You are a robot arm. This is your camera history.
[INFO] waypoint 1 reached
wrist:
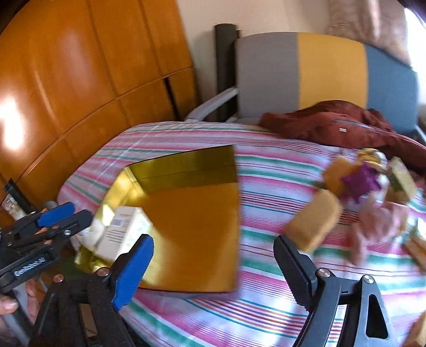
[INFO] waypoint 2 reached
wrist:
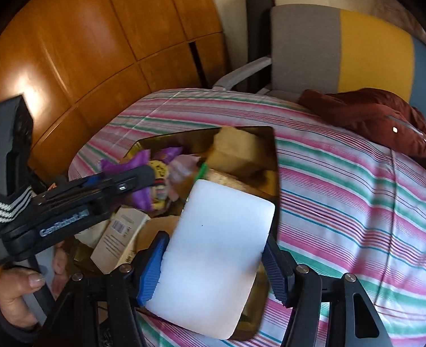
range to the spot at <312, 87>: 70.0 cm
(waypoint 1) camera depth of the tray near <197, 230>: 27.1 cm
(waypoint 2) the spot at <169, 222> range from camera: 17.4 cm
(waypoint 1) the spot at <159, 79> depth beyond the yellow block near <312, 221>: 85.3 cm
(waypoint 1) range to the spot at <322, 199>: 20.0 cm
